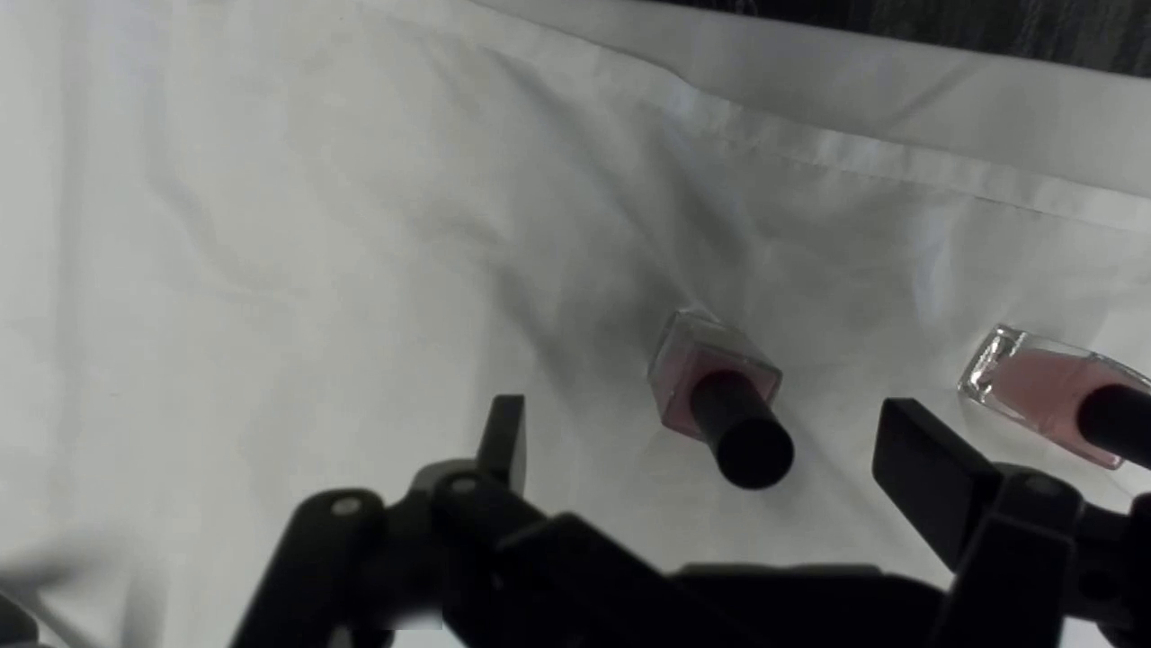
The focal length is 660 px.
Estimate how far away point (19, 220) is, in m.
0.22
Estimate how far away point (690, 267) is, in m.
0.22
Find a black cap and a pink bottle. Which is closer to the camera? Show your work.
Black cap: pixel (749, 439), depth ≈ 14.7 cm
Pink bottle: pixel (1032, 376), depth ≈ 19.8 cm
Compare the depths: 14.7 < 19.8
Answer: black cap
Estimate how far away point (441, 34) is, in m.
0.20
